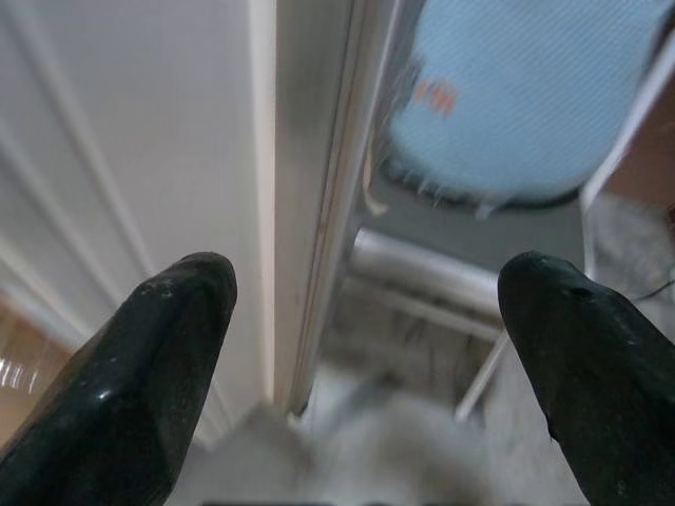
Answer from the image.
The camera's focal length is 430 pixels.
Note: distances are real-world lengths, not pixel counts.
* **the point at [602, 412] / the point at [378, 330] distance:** 79.1 cm.
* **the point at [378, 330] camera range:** 84.6 cm.
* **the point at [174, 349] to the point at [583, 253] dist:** 49.7 cm.
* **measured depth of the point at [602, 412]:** 6.6 cm.
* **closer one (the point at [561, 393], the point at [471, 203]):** The point at [561, 393].
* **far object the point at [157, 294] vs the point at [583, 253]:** The point at [583, 253].
